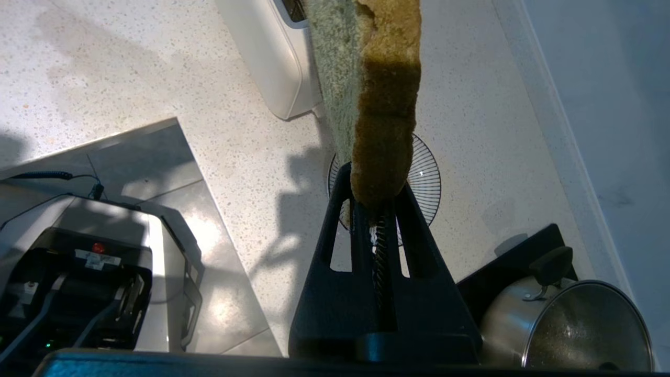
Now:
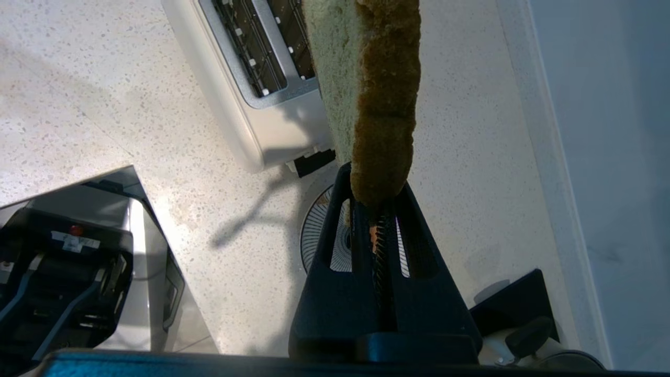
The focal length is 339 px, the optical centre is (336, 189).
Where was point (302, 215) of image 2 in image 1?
[327, 167]
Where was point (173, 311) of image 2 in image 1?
[191, 328]
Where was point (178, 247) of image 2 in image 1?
[217, 191]
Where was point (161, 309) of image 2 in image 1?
[179, 328]
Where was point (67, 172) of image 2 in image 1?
[121, 122]
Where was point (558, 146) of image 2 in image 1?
[554, 102]
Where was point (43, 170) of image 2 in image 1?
[100, 120]
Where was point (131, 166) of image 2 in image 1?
[175, 118]
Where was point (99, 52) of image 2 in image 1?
[150, 22]
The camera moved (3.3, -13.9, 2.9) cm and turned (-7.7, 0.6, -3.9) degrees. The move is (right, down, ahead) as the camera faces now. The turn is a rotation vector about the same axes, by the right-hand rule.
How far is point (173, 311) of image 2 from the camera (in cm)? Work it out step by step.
In image 1: (191, 328)
Lens distortion: small
Without the rotation = (191, 328) rotated by (7.7, -0.6, 3.9) degrees = (186, 268)
Parallax in y = 268 − 311 = -43 px
Pixels from centre = 268 − 189 = 79 px
Depth = (focal length × move down − pixels from centre × move ahead) ÷ parallax = (339 × (-13.9) − 79 × 2.9) ÷ (-43) = (-4712.1 − 229.1) ÷ (-43) = -4941.2 ÷ (-43) = 114.9 cm
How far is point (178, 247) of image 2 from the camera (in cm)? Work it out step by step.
In image 1: (217, 191)
Lens distortion: small
Without the rotation = (217, 191) rotated by (7.7, -0.6, 3.9) degrees = (213, 137)
Parallax in y = 137 − 247 = -110 px
Pixels from centre = 137 − 189 = -52 px
Depth = (focal length × move down − pixels from centre × move ahead) ÷ parallax = (339 × (-13.9) − (-52) × 2.9) ÷ (-110) = (-4712.1 − (-150.8)) ÷ (-110) = -4561.3 ÷ (-110) = 41.5 cm
